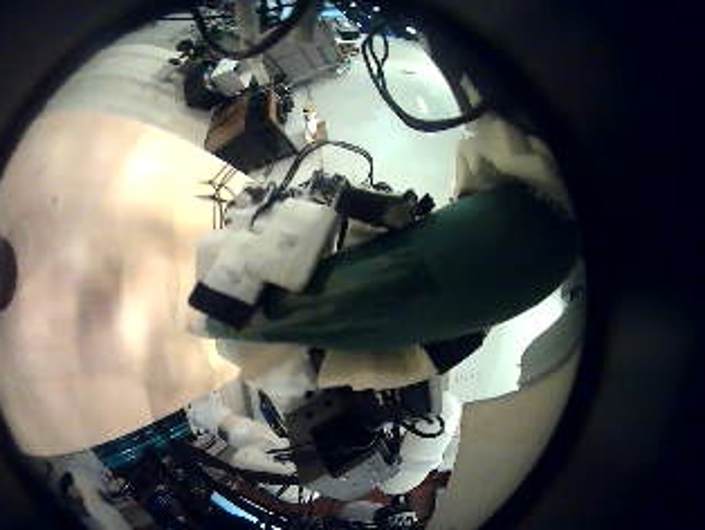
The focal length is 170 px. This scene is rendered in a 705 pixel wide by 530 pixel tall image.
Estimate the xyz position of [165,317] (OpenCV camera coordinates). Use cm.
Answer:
(-39.2, 10.3, 19.5)

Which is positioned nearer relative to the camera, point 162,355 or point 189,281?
point 162,355

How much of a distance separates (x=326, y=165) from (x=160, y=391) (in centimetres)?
149.8

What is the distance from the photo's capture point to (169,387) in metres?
0.15

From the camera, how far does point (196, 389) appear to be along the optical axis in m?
0.22

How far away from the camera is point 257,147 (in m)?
1.01

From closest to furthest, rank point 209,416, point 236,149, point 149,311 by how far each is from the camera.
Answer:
point 149,311, point 209,416, point 236,149

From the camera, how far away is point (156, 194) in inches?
7.62

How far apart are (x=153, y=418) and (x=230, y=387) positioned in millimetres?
1259

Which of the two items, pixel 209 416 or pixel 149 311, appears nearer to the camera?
pixel 149 311

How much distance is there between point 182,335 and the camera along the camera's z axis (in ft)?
0.76

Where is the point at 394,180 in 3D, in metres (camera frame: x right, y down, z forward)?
(0.302, -0.552, 1.121)

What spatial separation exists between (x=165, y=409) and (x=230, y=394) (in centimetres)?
127.0

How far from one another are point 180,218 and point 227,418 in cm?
55.6

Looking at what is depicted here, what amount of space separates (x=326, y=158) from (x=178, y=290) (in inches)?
51.46

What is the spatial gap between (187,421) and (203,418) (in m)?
0.06

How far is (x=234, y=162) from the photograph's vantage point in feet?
3.49

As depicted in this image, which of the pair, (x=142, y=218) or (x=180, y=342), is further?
(x=180, y=342)

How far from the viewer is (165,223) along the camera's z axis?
0.723 feet

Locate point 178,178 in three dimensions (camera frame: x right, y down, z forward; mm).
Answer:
(-403, -257, 254)

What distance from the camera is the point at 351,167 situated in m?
1.17

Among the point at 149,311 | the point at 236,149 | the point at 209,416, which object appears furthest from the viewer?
the point at 236,149

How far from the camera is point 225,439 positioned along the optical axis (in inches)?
7.41
